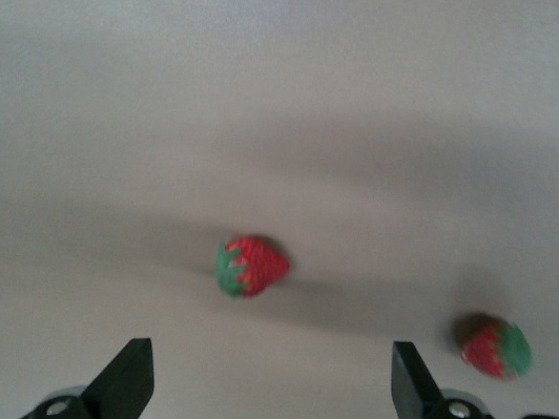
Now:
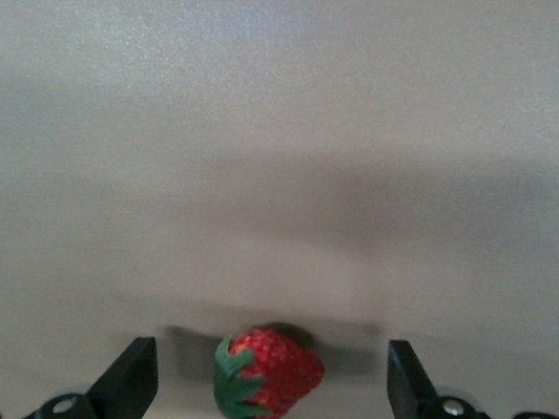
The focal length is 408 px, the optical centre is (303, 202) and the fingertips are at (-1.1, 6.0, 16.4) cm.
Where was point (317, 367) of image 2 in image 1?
[285, 264]
